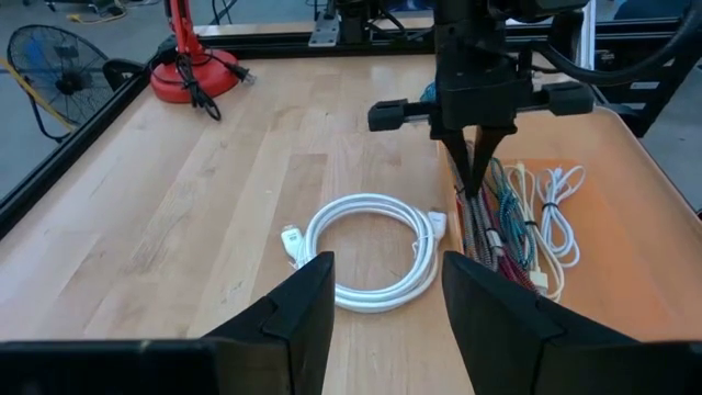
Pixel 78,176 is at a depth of 462 millimetres.
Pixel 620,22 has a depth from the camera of 652 millimetres.
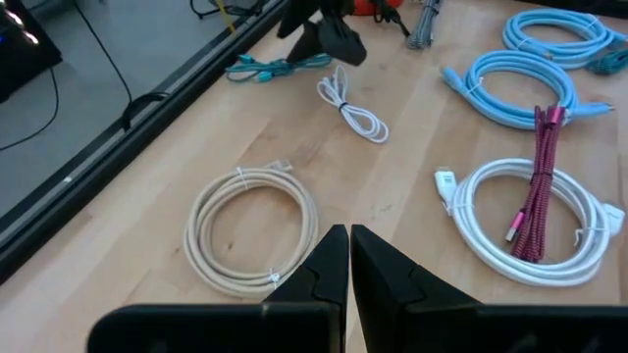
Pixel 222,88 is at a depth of 440 millimetres.
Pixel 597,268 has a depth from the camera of 270 millimetres.
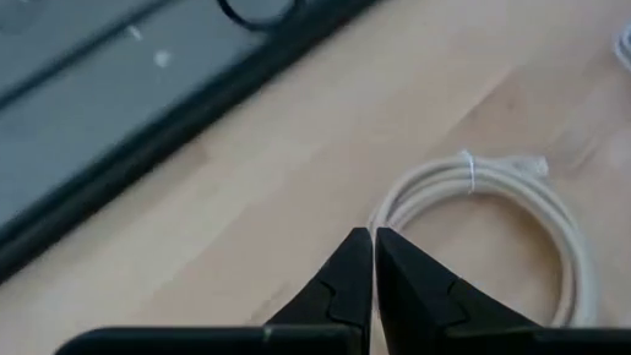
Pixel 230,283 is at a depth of 236 millimetres.
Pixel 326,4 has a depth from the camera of 306 millimetres.
